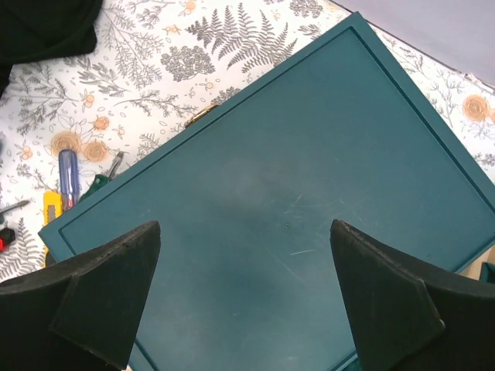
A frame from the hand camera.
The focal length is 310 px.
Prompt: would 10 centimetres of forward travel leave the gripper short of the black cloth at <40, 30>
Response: yes

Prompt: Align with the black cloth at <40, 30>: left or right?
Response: left

